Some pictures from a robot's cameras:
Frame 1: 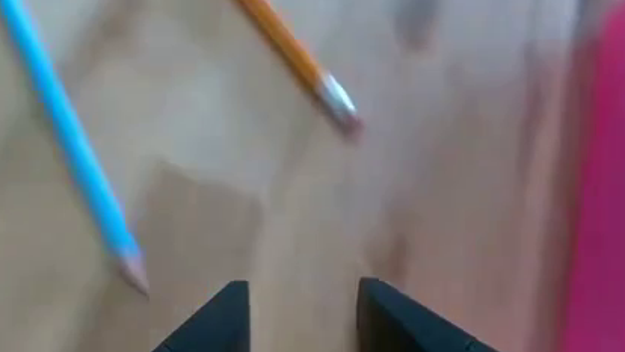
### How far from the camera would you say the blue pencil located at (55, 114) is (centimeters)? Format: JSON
{"estimate_cm": 15.8}

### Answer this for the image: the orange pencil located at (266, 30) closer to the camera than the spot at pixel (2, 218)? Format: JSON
{"estimate": false}

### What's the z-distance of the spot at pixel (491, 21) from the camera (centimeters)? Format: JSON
{"estimate_cm": 22.2}

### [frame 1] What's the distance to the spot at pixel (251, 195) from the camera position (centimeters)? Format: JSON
{"estimate_cm": 16.3}

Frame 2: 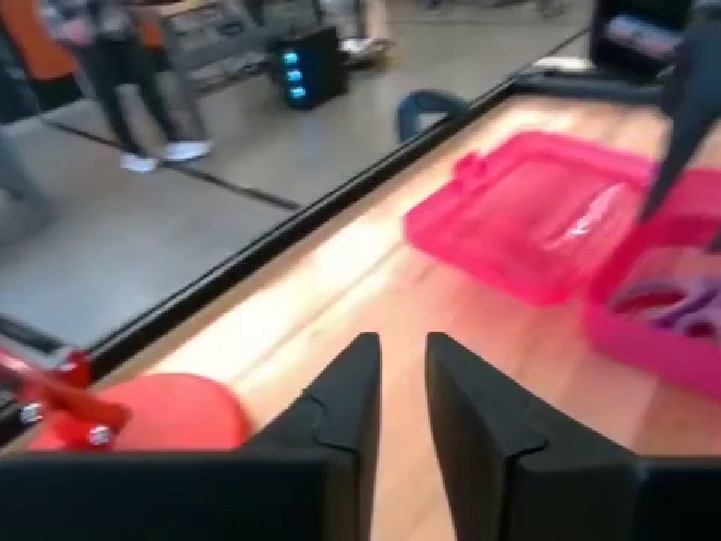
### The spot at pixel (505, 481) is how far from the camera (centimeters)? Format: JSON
{"estimate_cm": 6.2}

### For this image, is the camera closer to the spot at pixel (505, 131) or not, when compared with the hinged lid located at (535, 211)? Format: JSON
{"estimate": false}

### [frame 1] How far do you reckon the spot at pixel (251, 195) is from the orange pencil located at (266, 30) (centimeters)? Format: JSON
{"estimate_cm": 6.9}

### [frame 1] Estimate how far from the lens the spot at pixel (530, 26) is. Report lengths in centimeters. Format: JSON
{"estimate_cm": 22.6}

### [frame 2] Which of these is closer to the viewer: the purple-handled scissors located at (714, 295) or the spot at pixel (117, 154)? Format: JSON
{"estimate": "purple-handled scissors located at (714, 295)"}

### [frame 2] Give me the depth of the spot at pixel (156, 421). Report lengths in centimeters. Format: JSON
{"estimate_cm": 28.6}

